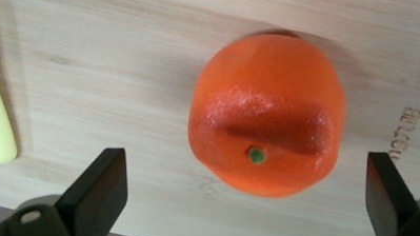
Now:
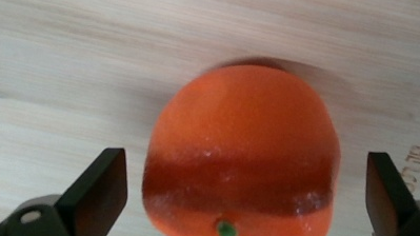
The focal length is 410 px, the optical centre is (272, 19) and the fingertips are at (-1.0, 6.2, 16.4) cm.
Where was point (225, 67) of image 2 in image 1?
[252, 36]
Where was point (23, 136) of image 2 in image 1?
[79, 98]
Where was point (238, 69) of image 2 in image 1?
[264, 36]
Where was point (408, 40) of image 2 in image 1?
[401, 16]
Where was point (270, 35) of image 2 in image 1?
[288, 11]
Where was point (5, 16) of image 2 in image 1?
out of view
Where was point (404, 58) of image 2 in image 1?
[397, 31]
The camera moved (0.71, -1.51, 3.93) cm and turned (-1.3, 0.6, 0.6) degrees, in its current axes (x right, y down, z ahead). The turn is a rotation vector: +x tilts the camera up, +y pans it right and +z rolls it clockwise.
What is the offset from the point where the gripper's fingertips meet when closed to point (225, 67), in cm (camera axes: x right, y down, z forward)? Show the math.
In image 1: (252, 36)
Lens distortion: small
With the camera's turn undone = (252, 36) rotated by (1.3, -0.6, -0.6) degrees = (248, 27)
Disparity in y = 27 − 67 = -40 px
Pixels from centre = 27 − 19 = 8 px
Depth = (focal length × move down − pixels from centre × move ahead) ÷ disparity = (410 × (-1.51) − 8 × 3.93) ÷ (-40) = (-619.1 − 31.44) ÷ (-40) = -650.54 ÷ (-40) = 16.3 cm
Right of the camera = (x − centre x) × depth ÷ focal length = (225 − 272) × 16.3 ÷ 410 = -1.9 cm
Down from the camera = (y − centre y) × depth ÷ focal length = (67 − 19) × 16.3 ÷ 410 = 1.9 cm
From the fingertips = (right, down, depth) − fingertips = (-1.9, 1.9, 16.3) − (-1.0, 6.2, 16.4) = (-0.9, -4.3, -0.1) cm
Between the fingers? no
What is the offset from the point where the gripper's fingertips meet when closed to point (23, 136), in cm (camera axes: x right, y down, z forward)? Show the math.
In image 1: (79, 98)
Lens distortion: small
With the camera's turn undone = (79, 98) rotated by (1.3, -0.6, -0.6) degrees = (75, 91)
Disparity in x = 75 − 23 = 52 px
Pixels from centre = 75 − 272 = -197 px
Depth = (focal length × move right − pixels from centre × move ahead) ÷ disparity = (410 × 0.71 − (-197) × 3.93) ÷ 52 = (291.1 − (-774.21)) ÷ 52 = 1065.31 ÷ 52 = 20.5 cm
Right of the camera ≈ -12.7 cm
Down from the camera ≈ 5.9 cm
From the fingertips = (right, down, depth) − fingertips = (-12.7, 5.9, 20.5) − (-1.0, 6.2, 16.4) = (-11.7, -0.3, 4.1) cm
Between the fingers? no
